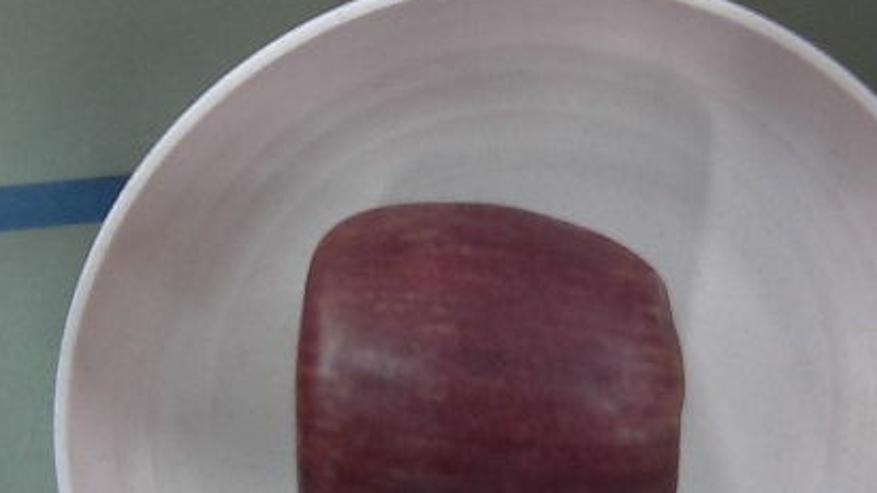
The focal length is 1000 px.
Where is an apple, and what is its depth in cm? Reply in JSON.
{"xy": [491, 363], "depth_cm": 15.3}
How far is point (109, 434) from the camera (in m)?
0.215
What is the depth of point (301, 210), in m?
0.217
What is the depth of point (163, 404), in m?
0.222
